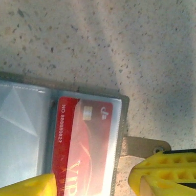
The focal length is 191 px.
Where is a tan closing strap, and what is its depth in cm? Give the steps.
Position in the image: (146, 145)
Edges: (122, 146), (169, 149)
Span in pixels = √((169 - 122)² + (149 - 146)²) = 47 px
Actual span ≈ 4.6 cm
Depth = focal length × actual span / span in pixels = 191 × 4.6 / 47 = 18.7 cm
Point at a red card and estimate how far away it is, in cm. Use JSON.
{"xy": [85, 145], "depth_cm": 15.4}
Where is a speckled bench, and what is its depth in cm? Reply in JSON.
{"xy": [158, 57], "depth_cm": 21.7}
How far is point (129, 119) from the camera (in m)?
0.20
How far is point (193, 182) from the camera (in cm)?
13.4
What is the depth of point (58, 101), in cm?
13.2
